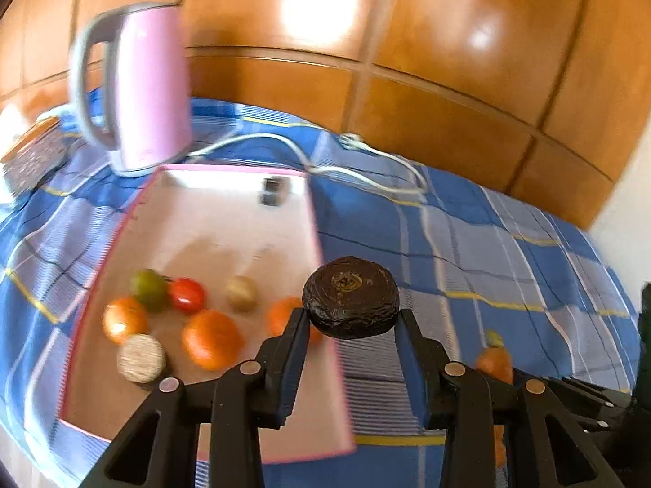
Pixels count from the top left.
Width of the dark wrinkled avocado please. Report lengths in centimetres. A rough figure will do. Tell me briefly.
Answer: I'd put it at 4 cm.
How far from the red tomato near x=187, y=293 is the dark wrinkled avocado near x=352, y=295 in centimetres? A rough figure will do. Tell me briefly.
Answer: Straight line: 14 cm.
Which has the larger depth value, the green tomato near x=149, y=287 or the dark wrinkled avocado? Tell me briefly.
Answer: Farther: the green tomato
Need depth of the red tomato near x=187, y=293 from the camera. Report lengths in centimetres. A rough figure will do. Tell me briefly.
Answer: Roughly 18 cm.
